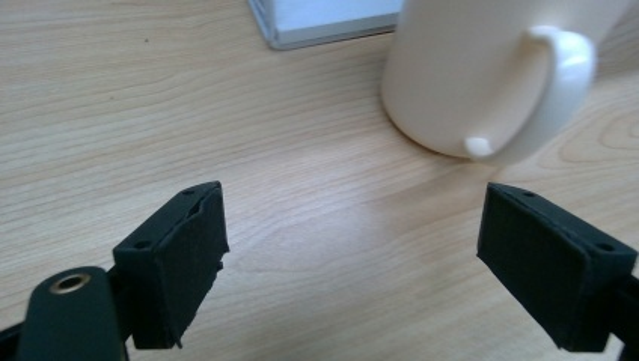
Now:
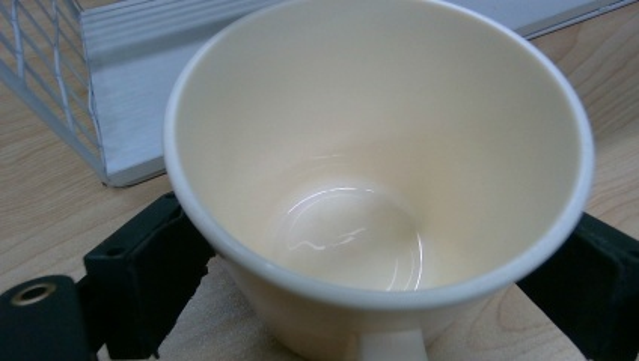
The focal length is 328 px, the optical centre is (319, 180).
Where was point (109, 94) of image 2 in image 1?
out of view
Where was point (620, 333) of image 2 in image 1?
on the gripper
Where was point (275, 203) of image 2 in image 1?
hidden
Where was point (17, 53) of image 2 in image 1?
out of view
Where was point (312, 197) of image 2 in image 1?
hidden
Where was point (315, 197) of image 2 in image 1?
hidden
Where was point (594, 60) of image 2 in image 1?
out of view
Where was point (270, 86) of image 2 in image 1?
out of view
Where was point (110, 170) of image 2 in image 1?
[279, 30]
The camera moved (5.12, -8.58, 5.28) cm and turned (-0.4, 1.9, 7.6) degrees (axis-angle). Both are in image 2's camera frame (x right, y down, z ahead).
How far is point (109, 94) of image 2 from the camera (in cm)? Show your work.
Match in image 1: out of view, so can't triangulate
Estimated depth ≈ 17.6 cm
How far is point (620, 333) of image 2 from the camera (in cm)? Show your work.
Match in image 1: it moves with the camera, so can't triangulate
Estimated depth ≈ 6.1 cm
